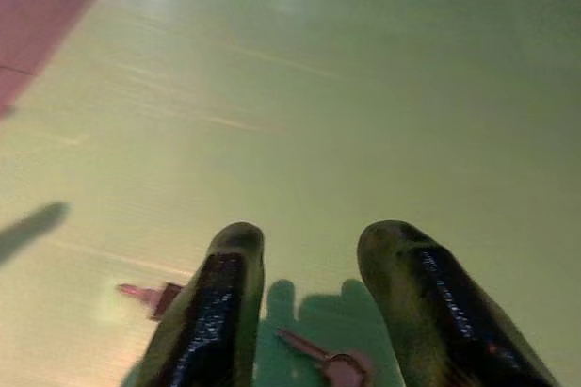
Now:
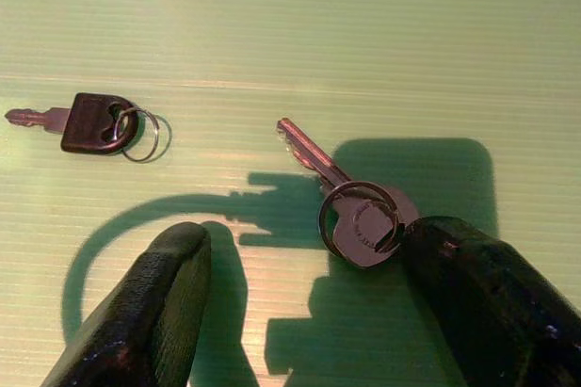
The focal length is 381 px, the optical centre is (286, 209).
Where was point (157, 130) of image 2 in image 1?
hidden
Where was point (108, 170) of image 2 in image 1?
hidden
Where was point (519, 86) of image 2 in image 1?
hidden
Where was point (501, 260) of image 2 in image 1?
on the gripper
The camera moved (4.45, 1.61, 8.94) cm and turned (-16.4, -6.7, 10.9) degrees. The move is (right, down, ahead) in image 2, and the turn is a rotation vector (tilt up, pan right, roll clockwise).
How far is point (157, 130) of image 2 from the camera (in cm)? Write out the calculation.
In image 1: hidden, so can't triangulate
Depth ≈ 12.3 cm
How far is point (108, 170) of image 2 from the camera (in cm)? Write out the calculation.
In image 1: hidden, so can't triangulate
Depth ≈ 12.0 cm
